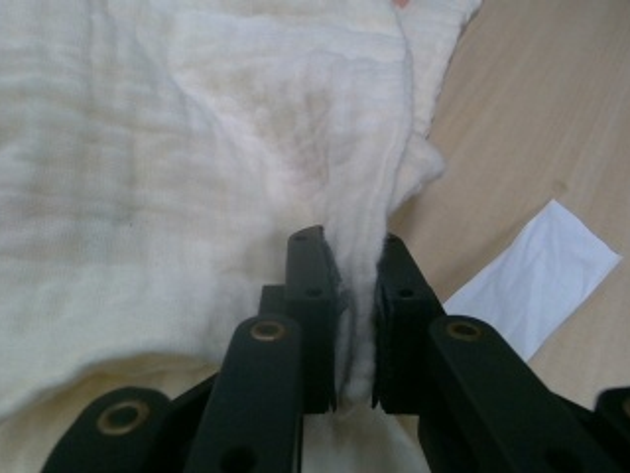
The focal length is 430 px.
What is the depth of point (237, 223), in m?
0.105
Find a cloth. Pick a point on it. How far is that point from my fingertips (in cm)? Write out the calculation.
Where the fingertips would meet: pixel (340, 261), depth ≈ 11.2 cm
Cloth: pixel (546, 272), depth ≈ 13.1 cm
Forward = object depth − fingertip depth = 13.1 − 11.2 = 1.9 cm
Right of the fingertips ≈ 6.5 cm
Down from the fingertips ≈ 0.5 cm
Straight-line distance = √(forward² + right² + down²) = √(1.9² + 6.5² + 0.5²) = 6.8 cm
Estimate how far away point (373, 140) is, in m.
0.125
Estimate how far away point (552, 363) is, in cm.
11.6
